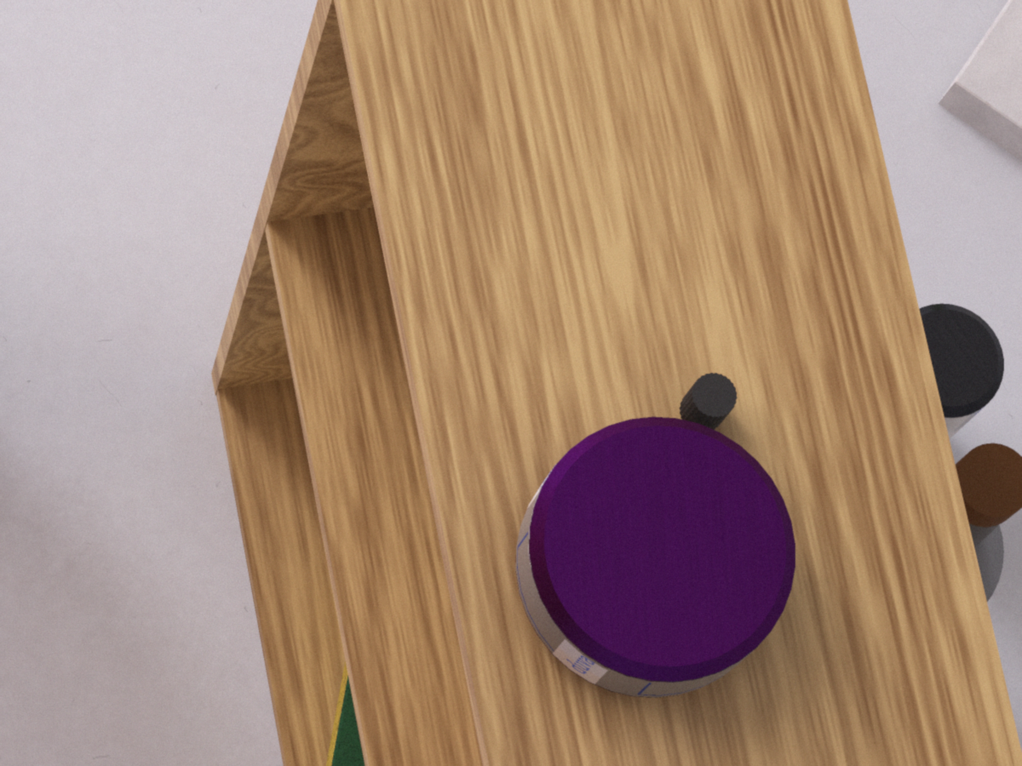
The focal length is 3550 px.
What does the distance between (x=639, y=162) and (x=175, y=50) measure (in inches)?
22.60

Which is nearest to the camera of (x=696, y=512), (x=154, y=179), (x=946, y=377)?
(x=696, y=512)

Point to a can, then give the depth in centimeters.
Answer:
[655,557], 110.4 centimeters

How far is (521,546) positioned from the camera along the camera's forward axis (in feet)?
3.67

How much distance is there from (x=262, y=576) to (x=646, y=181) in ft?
1.67

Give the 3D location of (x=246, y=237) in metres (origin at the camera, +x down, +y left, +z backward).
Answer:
(-0.069, 0.126, -1.686)

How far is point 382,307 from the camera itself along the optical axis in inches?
55.59

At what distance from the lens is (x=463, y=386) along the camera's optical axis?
3.758 feet

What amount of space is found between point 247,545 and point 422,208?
0.50 meters

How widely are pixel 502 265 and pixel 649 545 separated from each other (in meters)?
0.11

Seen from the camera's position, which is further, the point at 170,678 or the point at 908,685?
the point at 170,678

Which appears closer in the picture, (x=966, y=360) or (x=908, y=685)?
(x=908, y=685)

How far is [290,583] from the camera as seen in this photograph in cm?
163.3

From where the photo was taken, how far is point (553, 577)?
1.10 meters

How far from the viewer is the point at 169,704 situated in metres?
1.62

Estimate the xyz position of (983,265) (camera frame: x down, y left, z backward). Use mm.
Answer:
(-58, -232, -1742)

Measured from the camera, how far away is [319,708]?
161.9 centimetres

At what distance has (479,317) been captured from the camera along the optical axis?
45.38 inches
